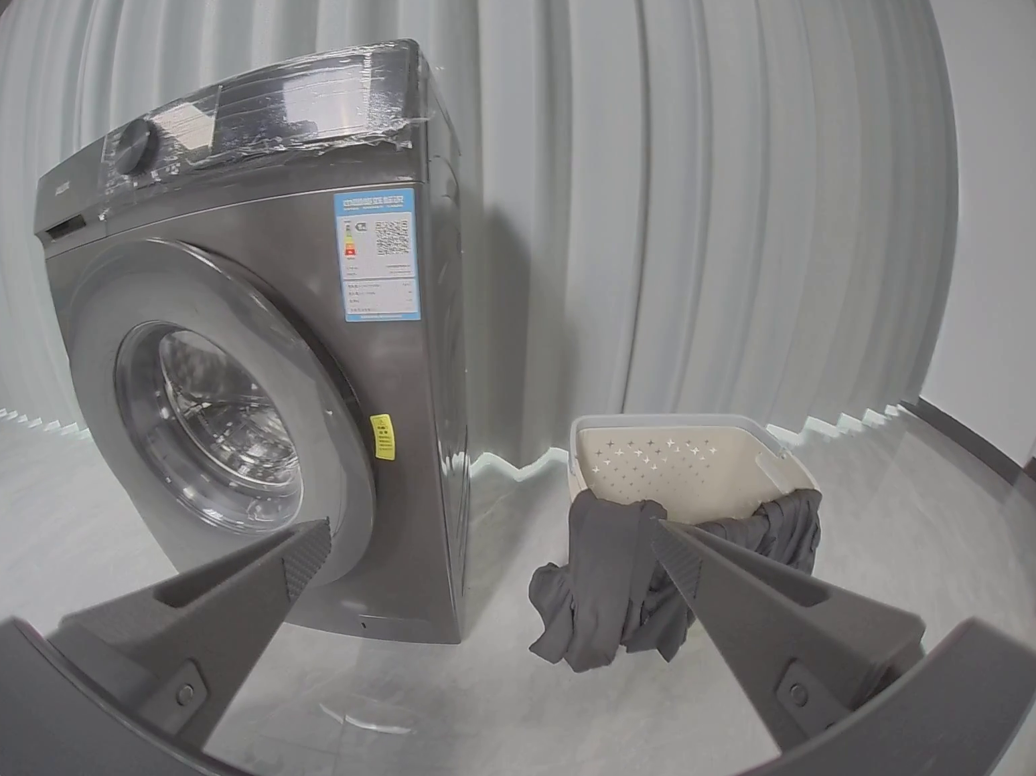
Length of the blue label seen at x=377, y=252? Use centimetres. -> about 10.9 cm
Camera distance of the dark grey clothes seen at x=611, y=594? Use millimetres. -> about 383 mm
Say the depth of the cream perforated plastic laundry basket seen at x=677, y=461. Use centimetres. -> about 62.4 cm
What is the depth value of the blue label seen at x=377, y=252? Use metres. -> about 0.276 m
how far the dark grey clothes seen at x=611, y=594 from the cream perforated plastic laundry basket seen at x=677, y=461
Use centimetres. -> about 33.9 cm
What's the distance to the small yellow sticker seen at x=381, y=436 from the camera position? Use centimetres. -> about 33.9 cm
